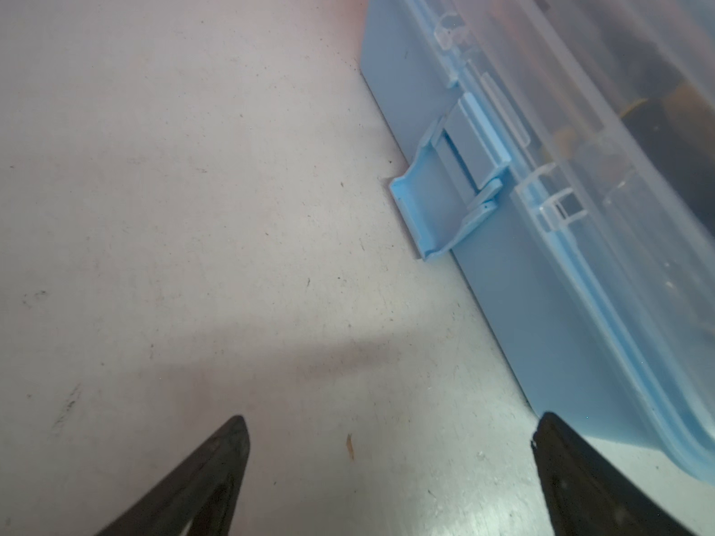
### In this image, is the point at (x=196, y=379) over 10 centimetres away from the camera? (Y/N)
Y.

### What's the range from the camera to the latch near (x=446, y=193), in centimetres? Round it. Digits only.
15

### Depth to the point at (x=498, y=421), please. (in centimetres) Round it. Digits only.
14

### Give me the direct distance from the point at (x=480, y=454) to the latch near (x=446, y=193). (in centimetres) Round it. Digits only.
12

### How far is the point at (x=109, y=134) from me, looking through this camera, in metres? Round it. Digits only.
0.17

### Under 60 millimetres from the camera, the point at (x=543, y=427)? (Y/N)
N.

